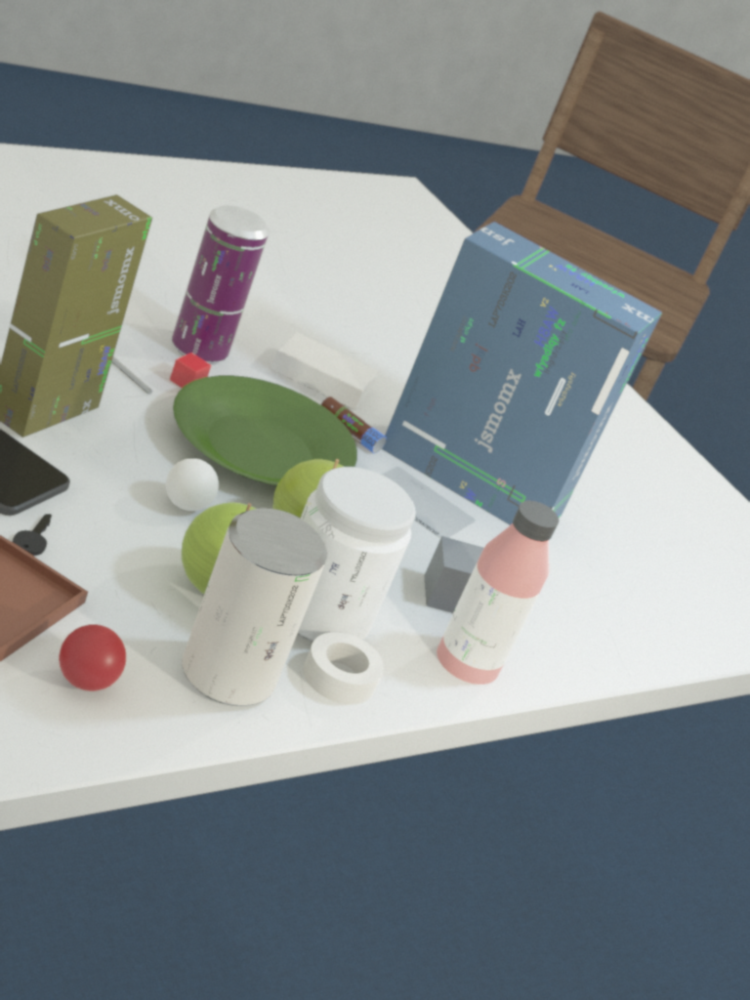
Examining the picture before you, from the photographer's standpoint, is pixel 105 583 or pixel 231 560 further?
pixel 105 583

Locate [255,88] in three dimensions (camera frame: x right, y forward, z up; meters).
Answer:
(-0.331, 4.405, 1.140)

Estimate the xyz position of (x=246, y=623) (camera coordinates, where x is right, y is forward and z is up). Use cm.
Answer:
(-8.2, 101.3, -7.9)

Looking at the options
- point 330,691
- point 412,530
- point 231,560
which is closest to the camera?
point 231,560

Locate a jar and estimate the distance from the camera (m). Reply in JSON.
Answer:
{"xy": [356, 549], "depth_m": 1.088}

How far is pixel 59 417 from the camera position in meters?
1.25

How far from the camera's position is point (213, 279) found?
1.36 m

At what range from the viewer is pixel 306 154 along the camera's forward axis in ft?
13.96

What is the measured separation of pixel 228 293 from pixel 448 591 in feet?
1.12

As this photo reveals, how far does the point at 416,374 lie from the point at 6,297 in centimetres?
36.6

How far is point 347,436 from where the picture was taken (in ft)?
4.43

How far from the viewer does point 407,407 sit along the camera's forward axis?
4.471ft

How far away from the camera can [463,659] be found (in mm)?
1154

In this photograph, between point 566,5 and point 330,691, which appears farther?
point 566,5

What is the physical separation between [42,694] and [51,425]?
1.003 feet

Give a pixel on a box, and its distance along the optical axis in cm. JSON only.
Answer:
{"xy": [517, 375], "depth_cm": 130.4}

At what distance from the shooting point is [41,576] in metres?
1.09

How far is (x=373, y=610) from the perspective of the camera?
44.68 inches

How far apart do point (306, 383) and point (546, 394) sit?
24.5 centimetres
